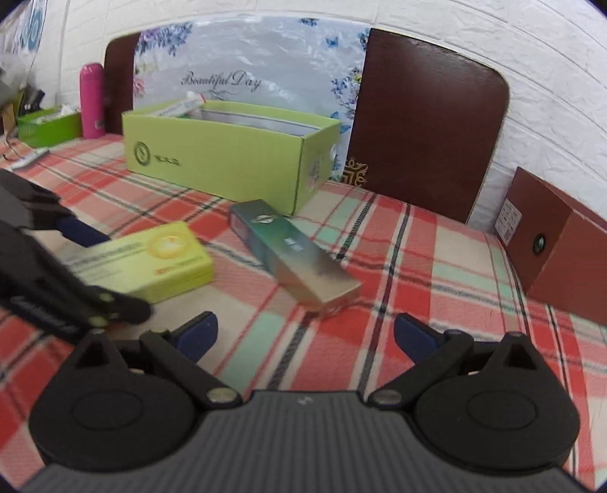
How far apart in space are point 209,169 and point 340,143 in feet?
0.655

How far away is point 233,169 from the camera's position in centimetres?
29.1

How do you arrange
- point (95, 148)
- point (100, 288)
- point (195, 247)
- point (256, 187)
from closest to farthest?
1. point (100, 288)
2. point (195, 247)
3. point (256, 187)
4. point (95, 148)

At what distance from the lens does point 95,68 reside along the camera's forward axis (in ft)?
1.397

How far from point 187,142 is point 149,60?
1.133 feet

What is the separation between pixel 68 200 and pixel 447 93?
52.9cm

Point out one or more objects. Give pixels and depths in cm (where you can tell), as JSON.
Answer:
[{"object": "brown cardboard box", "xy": [562, 247]}, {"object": "dark brown panel", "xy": [425, 133], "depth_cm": 34.6}, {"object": "green basket", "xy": [46, 127]}, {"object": "pink bottle", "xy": [92, 101], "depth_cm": 46.7}, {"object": "flat yellow medicine box", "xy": [152, 258], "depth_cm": 18.9}, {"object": "open green box", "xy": [228, 159], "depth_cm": 28.7}]

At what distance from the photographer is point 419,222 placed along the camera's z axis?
1.096 feet

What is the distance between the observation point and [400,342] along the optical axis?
0.401ft

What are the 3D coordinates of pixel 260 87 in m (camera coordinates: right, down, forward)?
(-0.068, -0.251, 0.394)

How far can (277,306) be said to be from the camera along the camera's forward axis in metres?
0.203

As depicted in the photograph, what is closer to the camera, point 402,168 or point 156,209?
point 156,209

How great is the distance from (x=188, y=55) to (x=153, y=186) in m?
0.284

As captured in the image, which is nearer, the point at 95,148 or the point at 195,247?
the point at 195,247

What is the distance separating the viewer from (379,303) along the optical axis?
21.8cm

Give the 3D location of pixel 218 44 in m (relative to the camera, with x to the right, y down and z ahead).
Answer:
(-0.146, -0.344, 0.375)

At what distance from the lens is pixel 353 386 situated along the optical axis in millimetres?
156

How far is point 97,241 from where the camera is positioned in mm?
194
